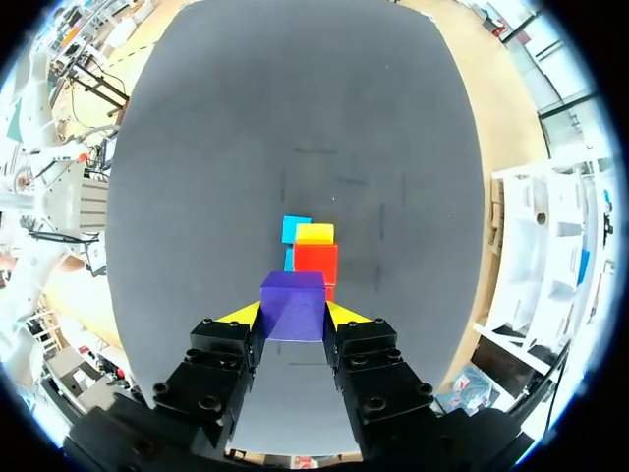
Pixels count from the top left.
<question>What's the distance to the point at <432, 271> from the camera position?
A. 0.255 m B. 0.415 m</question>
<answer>A. 0.255 m</answer>
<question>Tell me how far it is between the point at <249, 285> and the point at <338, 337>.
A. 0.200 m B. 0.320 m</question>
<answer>A. 0.200 m</answer>
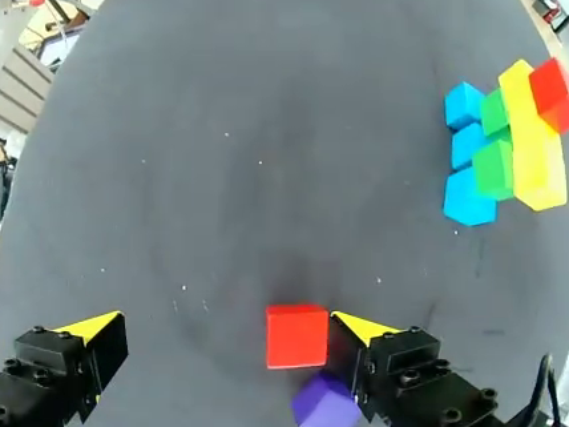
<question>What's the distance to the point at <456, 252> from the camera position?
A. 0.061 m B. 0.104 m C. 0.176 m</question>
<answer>C. 0.176 m</answer>
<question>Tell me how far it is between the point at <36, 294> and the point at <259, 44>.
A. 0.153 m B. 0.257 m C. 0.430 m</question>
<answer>B. 0.257 m</answer>
